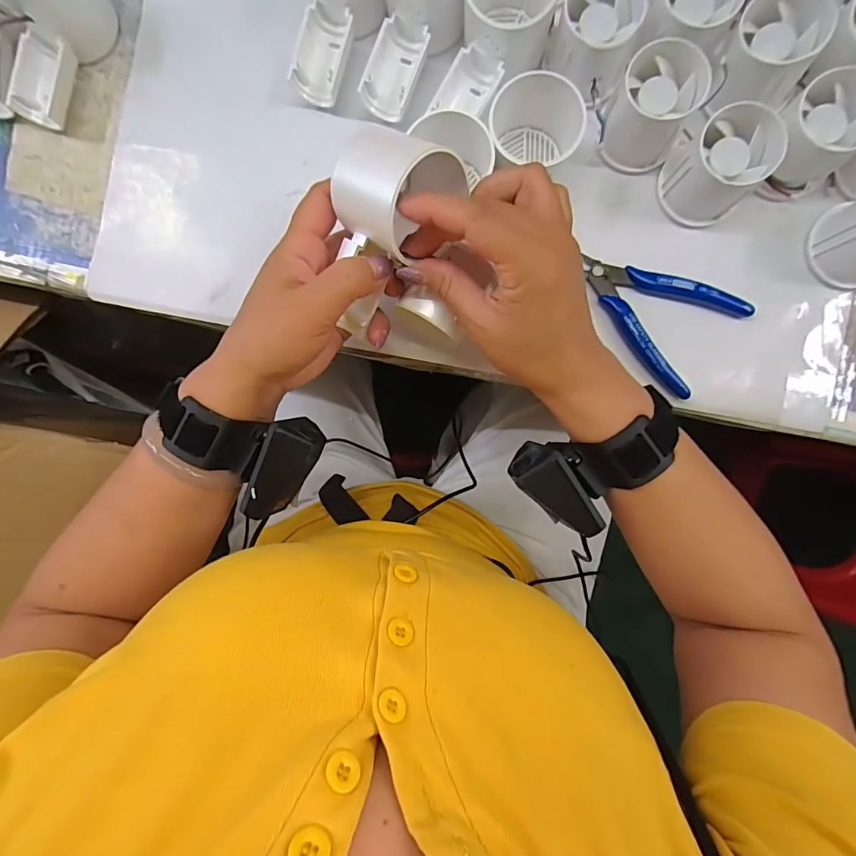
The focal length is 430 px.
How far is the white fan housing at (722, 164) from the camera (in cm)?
28.7
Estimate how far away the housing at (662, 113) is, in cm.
29.2
